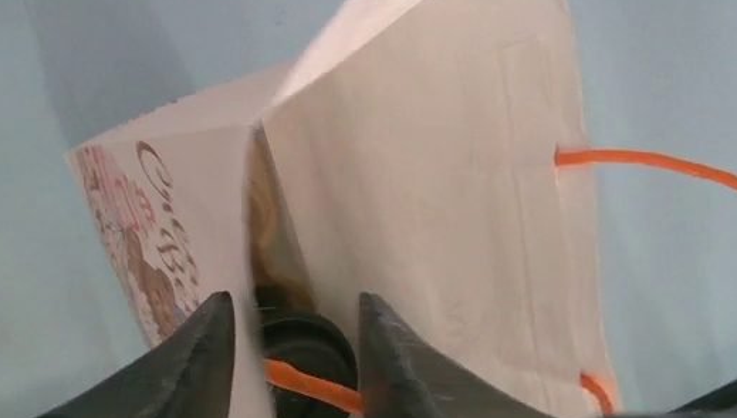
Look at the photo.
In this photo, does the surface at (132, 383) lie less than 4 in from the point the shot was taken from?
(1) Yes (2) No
1

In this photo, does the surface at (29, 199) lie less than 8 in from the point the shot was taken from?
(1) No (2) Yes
1

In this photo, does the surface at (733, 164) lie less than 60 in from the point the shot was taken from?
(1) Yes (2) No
1

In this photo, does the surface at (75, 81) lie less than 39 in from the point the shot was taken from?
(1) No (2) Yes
2

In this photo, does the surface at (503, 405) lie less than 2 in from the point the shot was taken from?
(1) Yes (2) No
2

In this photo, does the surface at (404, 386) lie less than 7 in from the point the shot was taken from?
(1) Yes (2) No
1

